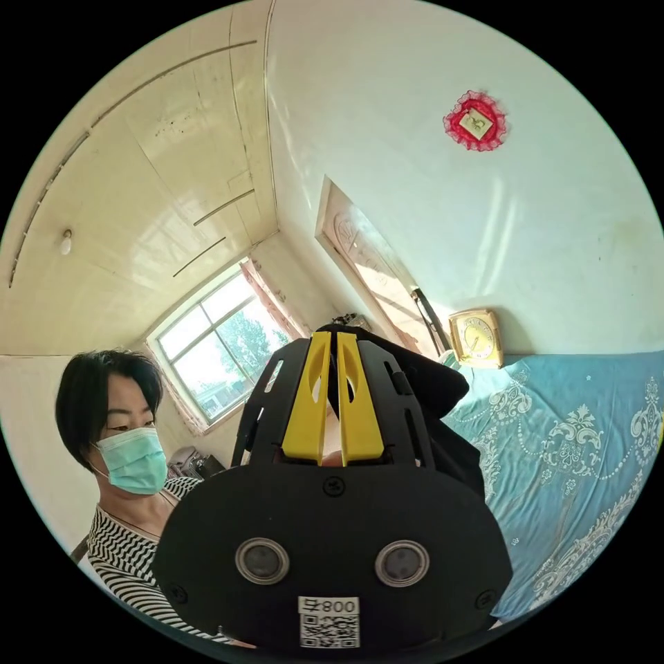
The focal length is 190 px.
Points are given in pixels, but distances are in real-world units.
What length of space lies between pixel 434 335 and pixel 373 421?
1.667 m

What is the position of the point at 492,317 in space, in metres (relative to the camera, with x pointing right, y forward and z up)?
(0.932, 0.918, 0.135)

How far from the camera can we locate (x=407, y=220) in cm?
113.0

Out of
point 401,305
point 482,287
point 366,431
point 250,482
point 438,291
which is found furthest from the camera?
point 401,305

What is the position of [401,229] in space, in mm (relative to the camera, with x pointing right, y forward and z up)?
(490, 1238, 809)

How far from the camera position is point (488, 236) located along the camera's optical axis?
71.2 cm

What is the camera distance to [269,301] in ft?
10.305

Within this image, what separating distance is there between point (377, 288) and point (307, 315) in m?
1.382

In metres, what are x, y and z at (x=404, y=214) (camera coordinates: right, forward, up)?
(0.482, 1.117, 0.856)

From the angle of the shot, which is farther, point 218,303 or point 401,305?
point 218,303

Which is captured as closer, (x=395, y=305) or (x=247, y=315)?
(x=395, y=305)

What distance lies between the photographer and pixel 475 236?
2.561 ft

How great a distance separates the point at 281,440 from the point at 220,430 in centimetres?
411.4

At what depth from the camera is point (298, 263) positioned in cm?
323.0

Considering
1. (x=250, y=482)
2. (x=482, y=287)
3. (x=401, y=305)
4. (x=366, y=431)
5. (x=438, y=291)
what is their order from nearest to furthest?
(x=250, y=482)
(x=366, y=431)
(x=482, y=287)
(x=438, y=291)
(x=401, y=305)

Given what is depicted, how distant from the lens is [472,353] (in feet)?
3.649

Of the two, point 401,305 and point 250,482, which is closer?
point 250,482

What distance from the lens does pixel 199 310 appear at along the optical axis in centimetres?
314.1

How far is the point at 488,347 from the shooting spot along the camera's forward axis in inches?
38.43

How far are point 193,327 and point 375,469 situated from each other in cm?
406.9

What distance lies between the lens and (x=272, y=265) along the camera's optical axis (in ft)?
10.271

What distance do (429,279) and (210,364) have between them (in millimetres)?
3675

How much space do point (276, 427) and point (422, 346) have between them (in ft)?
6.982
